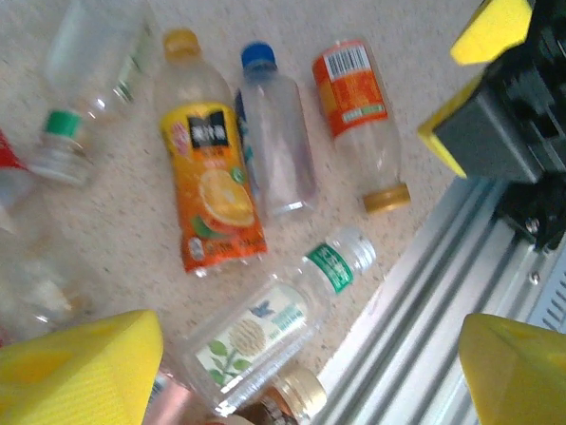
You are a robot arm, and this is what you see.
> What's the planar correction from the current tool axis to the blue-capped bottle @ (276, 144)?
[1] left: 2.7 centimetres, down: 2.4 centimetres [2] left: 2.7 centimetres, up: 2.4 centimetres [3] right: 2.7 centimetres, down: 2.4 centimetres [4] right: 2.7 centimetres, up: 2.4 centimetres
1
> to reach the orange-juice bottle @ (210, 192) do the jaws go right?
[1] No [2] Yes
1
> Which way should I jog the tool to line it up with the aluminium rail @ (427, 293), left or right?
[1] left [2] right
2
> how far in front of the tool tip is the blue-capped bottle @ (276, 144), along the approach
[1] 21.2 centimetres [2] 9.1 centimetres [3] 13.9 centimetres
1
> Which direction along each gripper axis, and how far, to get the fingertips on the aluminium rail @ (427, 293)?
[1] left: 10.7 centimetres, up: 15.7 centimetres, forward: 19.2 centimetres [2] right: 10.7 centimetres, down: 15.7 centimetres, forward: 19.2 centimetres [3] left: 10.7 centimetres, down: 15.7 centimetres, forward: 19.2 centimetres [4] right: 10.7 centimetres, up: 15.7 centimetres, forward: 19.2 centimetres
2
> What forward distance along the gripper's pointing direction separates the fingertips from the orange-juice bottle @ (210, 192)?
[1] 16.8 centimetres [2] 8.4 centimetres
1
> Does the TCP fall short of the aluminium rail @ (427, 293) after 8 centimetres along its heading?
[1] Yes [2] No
1
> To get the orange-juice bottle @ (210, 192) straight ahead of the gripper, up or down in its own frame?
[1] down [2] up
1
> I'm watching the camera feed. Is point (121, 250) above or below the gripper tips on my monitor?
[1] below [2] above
2
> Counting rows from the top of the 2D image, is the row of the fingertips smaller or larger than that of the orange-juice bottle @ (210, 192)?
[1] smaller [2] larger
2
